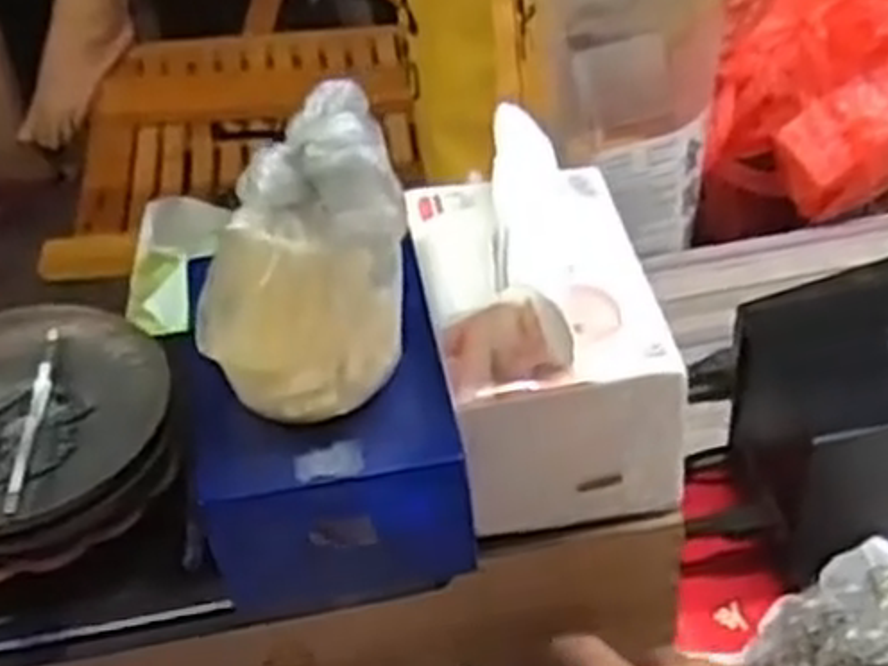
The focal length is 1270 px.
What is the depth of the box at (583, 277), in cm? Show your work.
Opposite edges: (504, 104), (597, 523)
Actual size ≈ 16.9 cm
Size in the image = sqrt((597 - 504)^2 + (523 - 104)^2) = 429 px
Depth = focal length * actual size / size in the image = 1270 * 16.9 / 429 = 50.0 cm
